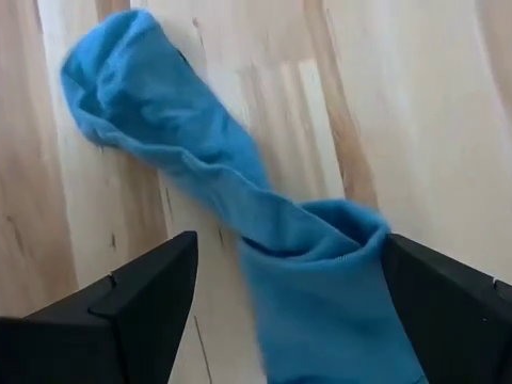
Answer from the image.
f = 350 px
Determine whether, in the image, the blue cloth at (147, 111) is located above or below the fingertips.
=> above
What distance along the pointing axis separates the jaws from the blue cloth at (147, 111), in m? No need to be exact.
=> about 0.06m
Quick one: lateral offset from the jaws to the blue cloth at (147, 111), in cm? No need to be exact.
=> left by 6cm
